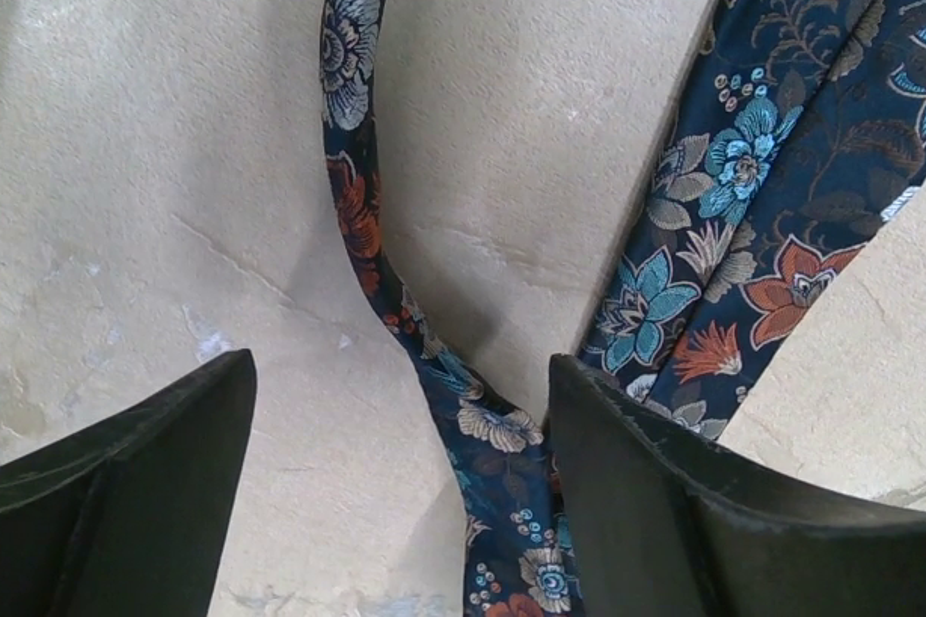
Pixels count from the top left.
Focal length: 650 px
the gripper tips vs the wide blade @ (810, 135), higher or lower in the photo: lower
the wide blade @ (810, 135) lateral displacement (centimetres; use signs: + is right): +9.1
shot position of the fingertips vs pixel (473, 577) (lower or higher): higher
